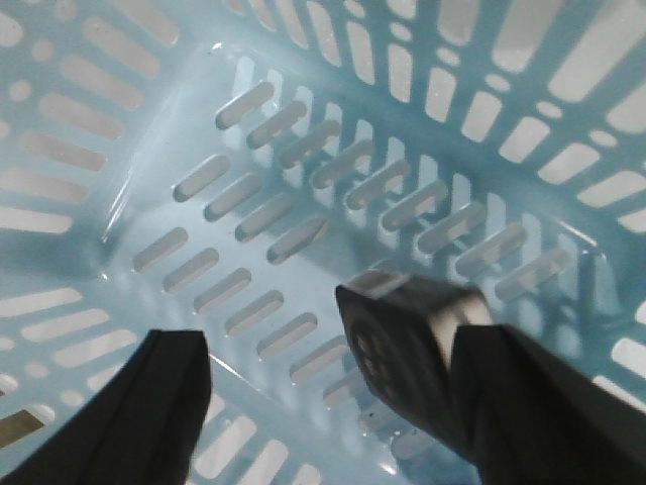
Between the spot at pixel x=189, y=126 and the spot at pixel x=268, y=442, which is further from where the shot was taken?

The spot at pixel x=189, y=126 is farther.

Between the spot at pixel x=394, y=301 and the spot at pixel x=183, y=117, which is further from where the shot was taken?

The spot at pixel x=183, y=117 is farther.

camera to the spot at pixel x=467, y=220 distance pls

25.3 cm.

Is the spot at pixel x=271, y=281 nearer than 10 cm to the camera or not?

No.

